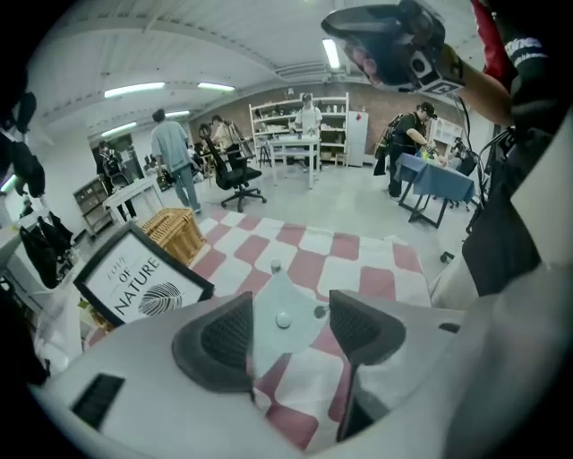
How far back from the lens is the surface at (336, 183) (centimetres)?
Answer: 244.1cm.
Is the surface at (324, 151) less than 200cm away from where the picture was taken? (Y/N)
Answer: N.
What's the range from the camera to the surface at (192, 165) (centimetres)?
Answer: 166.8cm.
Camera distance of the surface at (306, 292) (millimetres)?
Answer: 221mm.
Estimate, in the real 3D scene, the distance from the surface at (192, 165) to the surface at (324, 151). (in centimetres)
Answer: 343.2cm.
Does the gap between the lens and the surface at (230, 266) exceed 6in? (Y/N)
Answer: Y.
